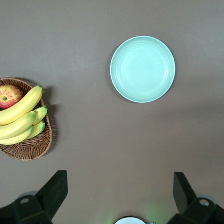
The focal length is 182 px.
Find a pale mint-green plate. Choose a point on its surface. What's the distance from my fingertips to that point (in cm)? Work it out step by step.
Where the fingertips would meet: at (120, 182), depth ~ 16.4 cm
Pale mint-green plate: at (142, 69), depth ~ 57.0 cm
Ahead = object depth - fingertip depth = 57.0 - 16.4 = 40.6 cm
Right of the fingertips ~ 4.3 cm
Down from the fingertips ~ -20.3 cm
Straight-line distance = sqrt(ahead**2 + right**2 + down**2) = sqrt(40.6**2 + 4.3**2 + (-20.3)**2) = 45.6 cm
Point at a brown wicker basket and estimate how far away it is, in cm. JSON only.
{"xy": [25, 149], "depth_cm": 62.0}
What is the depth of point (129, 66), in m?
0.568
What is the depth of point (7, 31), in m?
0.544
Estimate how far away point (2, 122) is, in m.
0.522
